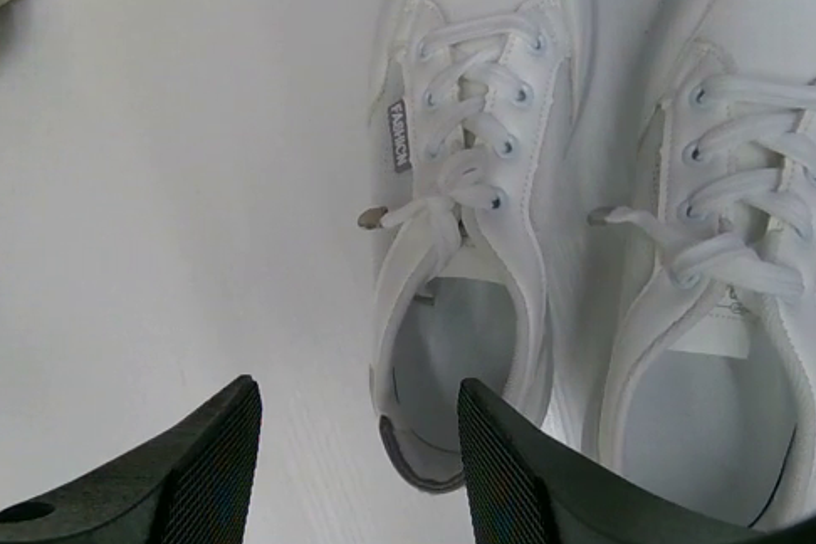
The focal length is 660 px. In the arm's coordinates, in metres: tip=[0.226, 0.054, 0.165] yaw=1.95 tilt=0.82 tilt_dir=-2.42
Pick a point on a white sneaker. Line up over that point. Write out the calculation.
White sneaker: at (486, 31)
Where the gripper would land: (467, 316)
Gap right in the image ≈ 0.012 m
Gap up in the image ≈ 0.102 m
Image right, in the arm's axes = (cos(yaw), sin(yaw)) = (cos(1.95), sin(1.95)) = (-0.370, 0.929)
Image up, in the arm's axes = (-sin(yaw), cos(yaw)) = (-0.929, -0.370)
Move = gap right × image right + gap up × image up = 0.012 × (-0.370, 0.929) + 0.102 × (-0.929, -0.370) = (-0.099, -0.027) m
Goal = tip + move = (0.226, 0.054) + (-0.099, -0.027) = (0.127, 0.027) m
Distance to move = √((-0.099)² + (-0.027)²) = 0.103 m
Already lined up (within 0.02 m)? 0.103 ≥ 0.02, so no
